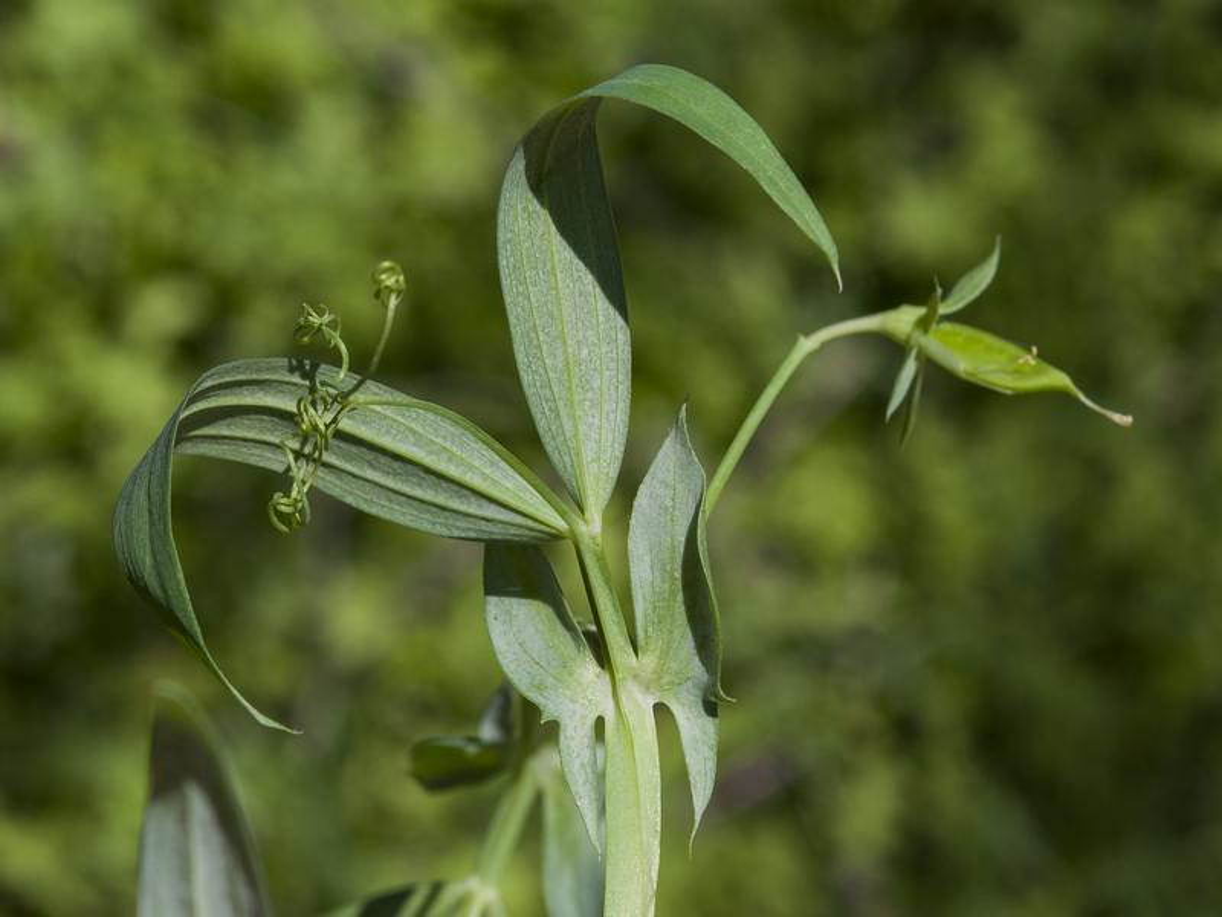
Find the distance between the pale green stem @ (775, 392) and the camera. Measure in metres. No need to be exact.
0.10 metres
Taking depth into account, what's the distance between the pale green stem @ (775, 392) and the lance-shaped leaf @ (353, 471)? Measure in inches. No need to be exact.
1 inch
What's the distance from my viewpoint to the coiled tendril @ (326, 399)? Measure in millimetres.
96 millimetres
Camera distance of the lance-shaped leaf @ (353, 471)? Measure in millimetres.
100 millimetres
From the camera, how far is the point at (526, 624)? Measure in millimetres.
102 millimetres
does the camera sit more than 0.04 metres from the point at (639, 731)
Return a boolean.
true
